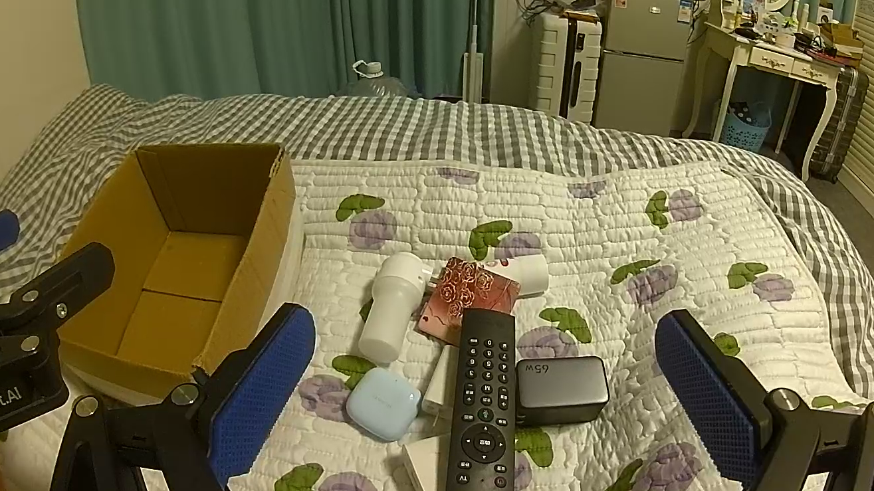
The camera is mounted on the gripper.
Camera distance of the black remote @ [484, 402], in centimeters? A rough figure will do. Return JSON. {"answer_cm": 24}
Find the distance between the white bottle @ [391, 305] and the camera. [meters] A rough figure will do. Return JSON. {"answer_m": 0.30}
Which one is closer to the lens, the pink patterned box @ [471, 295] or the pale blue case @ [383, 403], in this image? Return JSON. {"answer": "pale blue case"}
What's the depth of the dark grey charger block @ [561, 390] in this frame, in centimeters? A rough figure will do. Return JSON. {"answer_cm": 25}
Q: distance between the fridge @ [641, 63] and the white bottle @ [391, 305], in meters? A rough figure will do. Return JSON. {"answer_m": 1.70}
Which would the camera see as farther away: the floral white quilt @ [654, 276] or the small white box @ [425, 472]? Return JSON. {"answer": "floral white quilt"}
